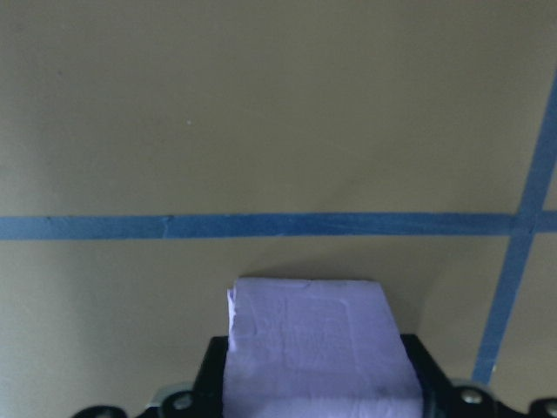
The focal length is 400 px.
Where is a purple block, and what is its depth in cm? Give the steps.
Position in the image: (316, 350)
Endpoints: (229, 348), (404, 348)
Span in pixels = 404 − 229 = 175 px
Physical span ≈ 5.8 cm
Depth = focal length × physical span / span in pixels = 400 × 5.8 / 175 = 13.3 cm
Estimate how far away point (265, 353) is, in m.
0.127
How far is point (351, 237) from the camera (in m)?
0.163
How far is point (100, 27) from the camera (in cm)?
12.9
